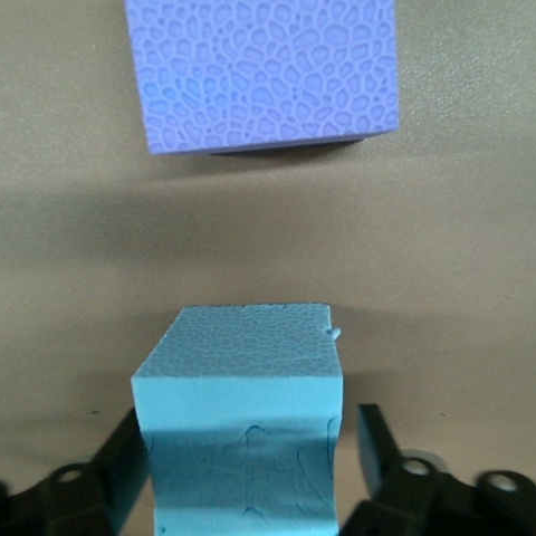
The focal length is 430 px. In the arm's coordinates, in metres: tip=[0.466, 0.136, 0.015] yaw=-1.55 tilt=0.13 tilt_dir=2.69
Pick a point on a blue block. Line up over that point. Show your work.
Blue block: at (238, 424)
Spot straight below the gripper: (256, 427)
Offset right in the image: about 0.001 m
Offset up in the image: about 0.027 m
Image right, in the arm's axes = (cos(yaw), sin(yaw)) = (cos(-1.55), sin(-1.55)) = (0.021, -1.000)
Image up, in the arm's axes = (-sin(yaw), cos(yaw)) = (1.000, 0.021)
Move = offset right * image right + offset up * image up = 0.001 * (0.021, -1.000) + 0.027 * (1.000, 0.021) = (0.027, 0.000) m
Goal = tip + move = (0.466, 0.136) + (0.027, 0.000) = (0.493, 0.136) m
Length of the move = sqrt(0.027^2 + 0.000^2) = 0.027 m
Already lined up (within 0.02 m)? 0.027 >= 0.02, so no
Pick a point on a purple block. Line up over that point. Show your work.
Purple block: at (261, 72)
Spot straight below the gripper: (256, 427)
Offset right in the image: about 0.009 m
Offset up in the image: about 0.116 m
Image right, in the arm's axes = (cos(yaw), sin(yaw)) = (cos(-1.55), sin(-1.55)) = (0.021, -1.000)
Image up, in the arm's axes = (-sin(yaw), cos(yaw)) = (1.000, 0.021)
Move = offset right * image right + offset up * image up = 0.009 * (0.021, -1.000) + 0.116 * (1.000, 0.021) = (0.116, -0.007) m
Goal = tip + move = (0.466, 0.136) + (0.116, -0.007) = (0.582, 0.129) m
Length of the move = sqrt(0.116^2 + (-0.007)^2) = 0.116 m
Already lined up (within 0.02 m)? 0.116 >= 0.02, so no
